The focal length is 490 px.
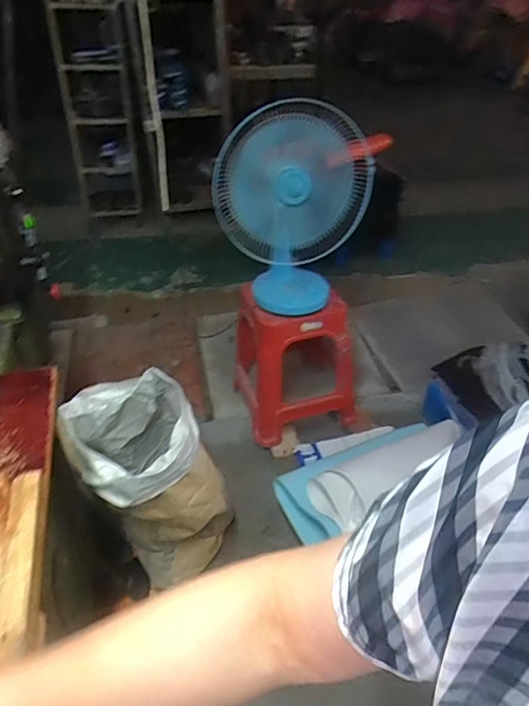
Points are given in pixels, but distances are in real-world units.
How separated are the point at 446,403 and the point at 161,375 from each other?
111.4 cm

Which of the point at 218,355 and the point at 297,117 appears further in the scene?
the point at 218,355

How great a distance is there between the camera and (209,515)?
1242 millimetres

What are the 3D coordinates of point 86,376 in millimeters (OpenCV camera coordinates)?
(-816, 110, 2255)

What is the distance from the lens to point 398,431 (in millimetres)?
1679

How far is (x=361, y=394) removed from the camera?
82.27 inches

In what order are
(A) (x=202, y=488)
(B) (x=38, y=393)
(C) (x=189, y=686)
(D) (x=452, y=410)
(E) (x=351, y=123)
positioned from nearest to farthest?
(C) (x=189, y=686) → (B) (x=38, y=393) → (A) (x=202, y=488) → (E) (x=351, y=123) → (D) (x=452, y=410)

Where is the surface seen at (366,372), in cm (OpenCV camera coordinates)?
(44.3, 8.5, 214.2)

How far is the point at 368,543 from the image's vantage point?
0.253 m

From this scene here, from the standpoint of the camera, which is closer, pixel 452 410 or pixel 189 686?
pixel 189 686

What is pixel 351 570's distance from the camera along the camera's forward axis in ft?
0.832

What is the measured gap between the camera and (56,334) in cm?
213.2

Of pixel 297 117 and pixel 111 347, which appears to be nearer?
pixel 297 117

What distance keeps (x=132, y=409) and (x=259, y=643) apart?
0.993 metres

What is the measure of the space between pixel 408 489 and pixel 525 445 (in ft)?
0.247

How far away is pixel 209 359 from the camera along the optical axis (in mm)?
2321

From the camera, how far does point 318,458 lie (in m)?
1.567

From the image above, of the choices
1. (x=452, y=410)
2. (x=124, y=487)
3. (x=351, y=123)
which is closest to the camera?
(x=124, y=487)

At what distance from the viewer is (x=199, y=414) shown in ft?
6.336

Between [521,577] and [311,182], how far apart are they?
52.39 inches

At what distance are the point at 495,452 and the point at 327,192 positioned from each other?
4.390 ft

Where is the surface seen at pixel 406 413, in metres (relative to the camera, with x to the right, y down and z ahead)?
(0.584, 0.247, 2.018)

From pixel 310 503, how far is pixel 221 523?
27.6 centimetres
